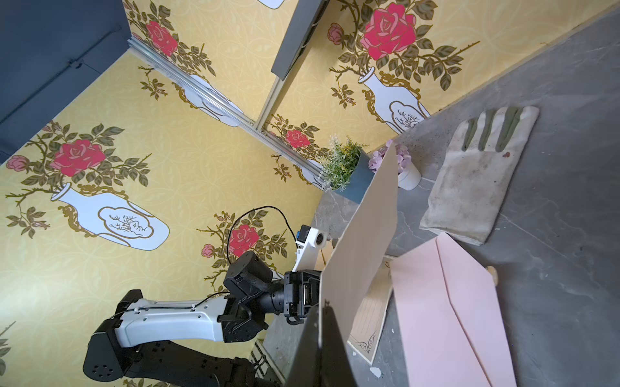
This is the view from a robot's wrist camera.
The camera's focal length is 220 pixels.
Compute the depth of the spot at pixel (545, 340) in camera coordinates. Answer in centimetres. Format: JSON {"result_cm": 23}
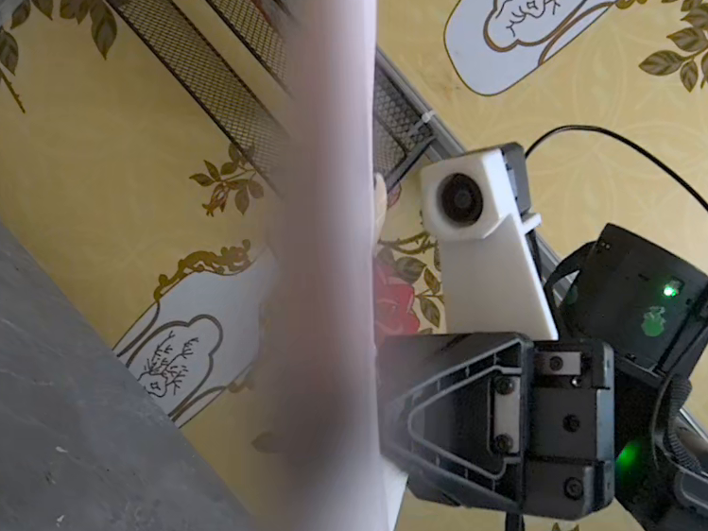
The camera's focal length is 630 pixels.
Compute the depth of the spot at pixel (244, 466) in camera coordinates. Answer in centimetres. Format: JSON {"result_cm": 73}
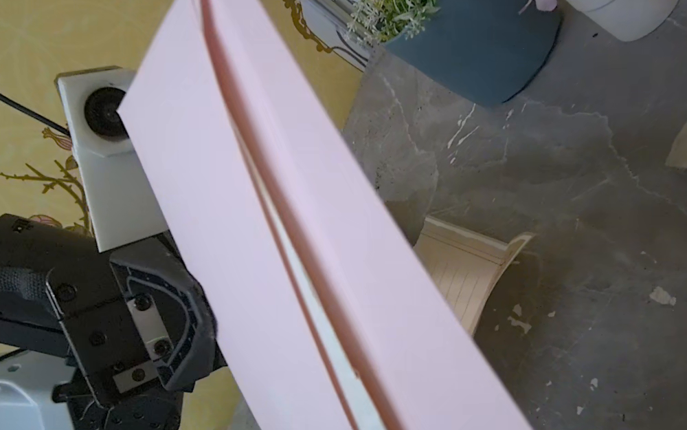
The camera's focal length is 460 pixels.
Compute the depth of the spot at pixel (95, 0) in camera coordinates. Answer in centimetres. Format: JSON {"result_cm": 72}
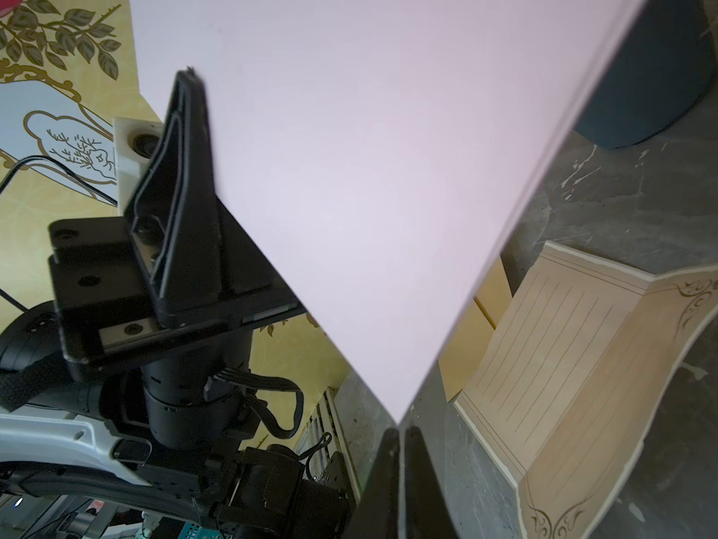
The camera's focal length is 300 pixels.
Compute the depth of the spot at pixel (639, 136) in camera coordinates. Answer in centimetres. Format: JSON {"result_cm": 26}
